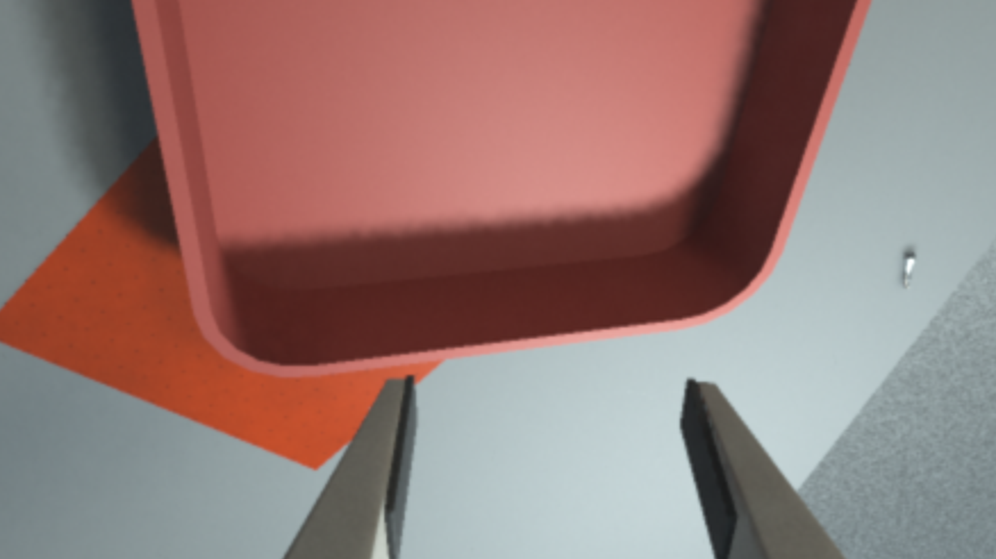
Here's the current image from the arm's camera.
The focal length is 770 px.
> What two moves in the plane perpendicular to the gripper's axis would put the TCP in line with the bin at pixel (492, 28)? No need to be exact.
Approximately 2 cm to the left and 2 cm up.
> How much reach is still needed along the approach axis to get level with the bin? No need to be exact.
21 cm ahead.
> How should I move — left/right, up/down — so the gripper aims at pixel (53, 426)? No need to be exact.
Just 25 cm to the left and 20 cm down.
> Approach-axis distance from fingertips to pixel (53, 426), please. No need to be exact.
About 18 cm along the axis.
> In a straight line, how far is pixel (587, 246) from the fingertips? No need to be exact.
Something like 27 cm.
